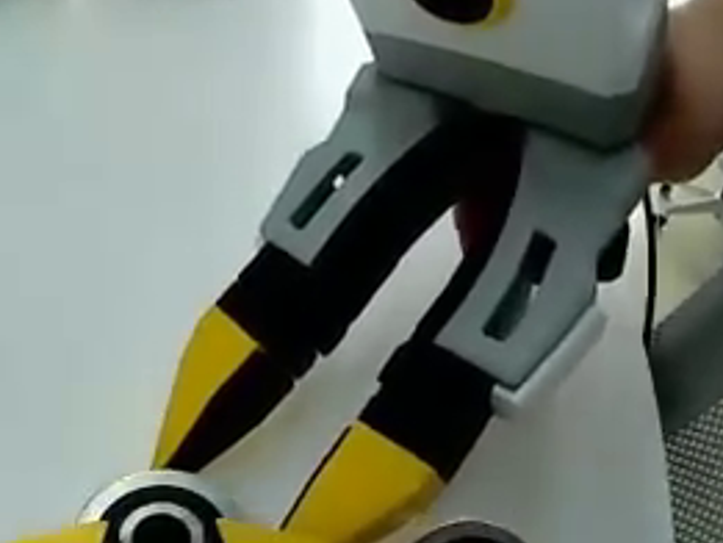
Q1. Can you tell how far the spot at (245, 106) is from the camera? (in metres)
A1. 0.340

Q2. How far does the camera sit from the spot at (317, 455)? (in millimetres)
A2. 167

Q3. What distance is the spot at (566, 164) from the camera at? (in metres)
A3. 0.134

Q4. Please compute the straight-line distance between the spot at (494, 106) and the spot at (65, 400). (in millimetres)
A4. 149

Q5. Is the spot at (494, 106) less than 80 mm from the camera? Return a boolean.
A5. false

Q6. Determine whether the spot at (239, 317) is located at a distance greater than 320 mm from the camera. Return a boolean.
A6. false

